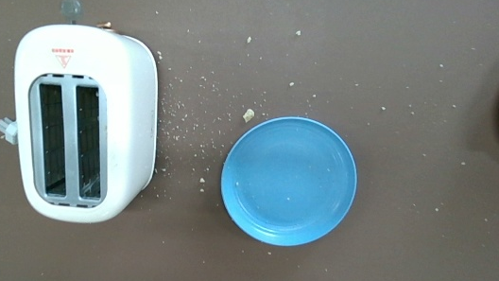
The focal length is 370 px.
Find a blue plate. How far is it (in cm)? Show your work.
Pixel: (288, 183)
Endpoints: (241, 228), (335, 134)
Apparent span = √((335 − 241)² + (228 − 134)²) = 133 px
Actual span ≈ 19.6 cm
Distance from the camera = focal length × actual span ÷ apparent span = 370 × 19.6 ÷ 133 = 54.5 cm
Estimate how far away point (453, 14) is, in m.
0.485
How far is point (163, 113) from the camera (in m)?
0.552
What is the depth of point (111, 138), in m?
0.399
